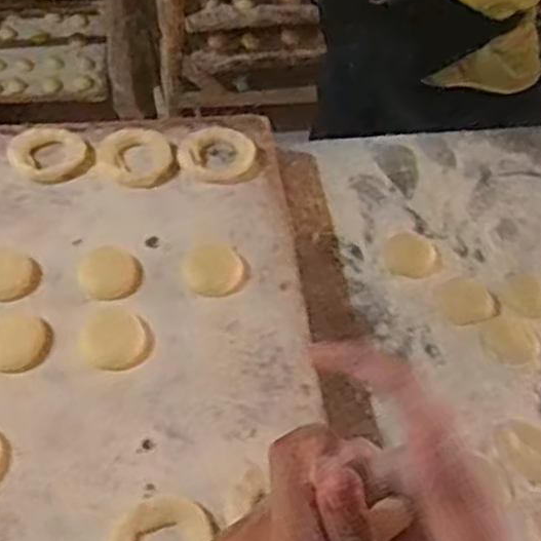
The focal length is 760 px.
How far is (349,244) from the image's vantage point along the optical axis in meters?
0.735

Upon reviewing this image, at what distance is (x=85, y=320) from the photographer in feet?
1.938

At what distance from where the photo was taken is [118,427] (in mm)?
549

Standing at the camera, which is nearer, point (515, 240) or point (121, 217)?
point (121, 217)

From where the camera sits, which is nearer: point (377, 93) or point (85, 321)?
point (85, 321)

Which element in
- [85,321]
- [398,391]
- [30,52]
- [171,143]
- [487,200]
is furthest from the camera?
[30,52]

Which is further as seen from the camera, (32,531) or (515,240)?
(515,240)

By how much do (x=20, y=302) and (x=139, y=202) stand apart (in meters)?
0.134

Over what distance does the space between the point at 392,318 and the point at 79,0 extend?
5.023 feet

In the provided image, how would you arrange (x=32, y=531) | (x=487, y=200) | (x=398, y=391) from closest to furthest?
(x=398, y=391) → (x=32, y=531) → (x=487, y=200)

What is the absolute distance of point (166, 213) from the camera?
0.656m

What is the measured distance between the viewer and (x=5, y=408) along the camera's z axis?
1.795ft

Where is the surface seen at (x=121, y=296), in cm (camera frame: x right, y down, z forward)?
(-12.0, 2.1, 60.8)

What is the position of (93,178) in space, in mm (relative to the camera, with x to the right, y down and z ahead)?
(-157, -82, 671)

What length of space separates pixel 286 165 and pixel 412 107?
15.68 inches

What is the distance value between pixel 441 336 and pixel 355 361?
0.323 m

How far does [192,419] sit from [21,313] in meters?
0.161

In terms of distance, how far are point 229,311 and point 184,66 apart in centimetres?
127.6

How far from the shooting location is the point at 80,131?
695 millimetres

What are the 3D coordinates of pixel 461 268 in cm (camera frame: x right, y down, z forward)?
(18.0, -0.2, 72.4)

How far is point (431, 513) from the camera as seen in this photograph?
34.2cm

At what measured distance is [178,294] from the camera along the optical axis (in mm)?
612

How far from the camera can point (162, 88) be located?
72.89 inches
